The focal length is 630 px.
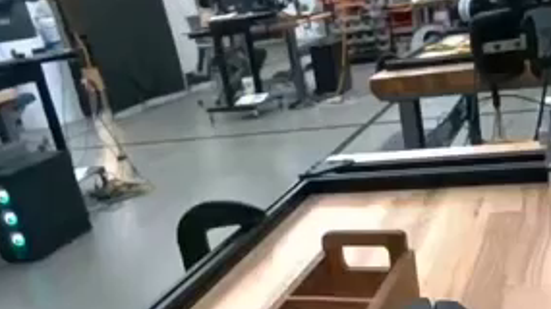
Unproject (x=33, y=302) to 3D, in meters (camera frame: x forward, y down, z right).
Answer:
(2.617, 0.593, -0.941)

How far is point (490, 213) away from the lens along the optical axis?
0.583m

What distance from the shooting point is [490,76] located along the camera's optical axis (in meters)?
0.567

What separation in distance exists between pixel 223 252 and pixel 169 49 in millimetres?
4564

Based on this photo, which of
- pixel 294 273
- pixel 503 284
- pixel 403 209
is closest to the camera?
pixel 503 284

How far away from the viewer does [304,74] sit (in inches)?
191.76

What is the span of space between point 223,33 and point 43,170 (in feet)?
6.625

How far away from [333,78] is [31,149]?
2.198m

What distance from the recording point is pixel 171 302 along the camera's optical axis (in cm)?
52.7

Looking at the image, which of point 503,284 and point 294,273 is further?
point 294,273

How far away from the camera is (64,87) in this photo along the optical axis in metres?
4.549

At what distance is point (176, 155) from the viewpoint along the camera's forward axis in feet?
13.918

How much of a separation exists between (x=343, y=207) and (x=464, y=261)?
8.13 inches

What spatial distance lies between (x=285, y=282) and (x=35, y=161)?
3.061 metres

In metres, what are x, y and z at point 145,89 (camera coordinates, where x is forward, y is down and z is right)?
(4.877, -0.455, -0.913)

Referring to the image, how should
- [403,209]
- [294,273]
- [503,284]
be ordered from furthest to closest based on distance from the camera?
[403,209], [294,273], [503,284]

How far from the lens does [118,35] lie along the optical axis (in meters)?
4.733

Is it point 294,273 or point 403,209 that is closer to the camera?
point 294,273

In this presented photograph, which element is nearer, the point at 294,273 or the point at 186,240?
the point at 294,273

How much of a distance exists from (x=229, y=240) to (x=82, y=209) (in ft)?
10.065

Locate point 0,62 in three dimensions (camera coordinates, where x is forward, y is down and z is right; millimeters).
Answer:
(3823, -487, -1480)

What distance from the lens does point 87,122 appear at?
4.576 m

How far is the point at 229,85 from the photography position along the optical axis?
16.532 feet
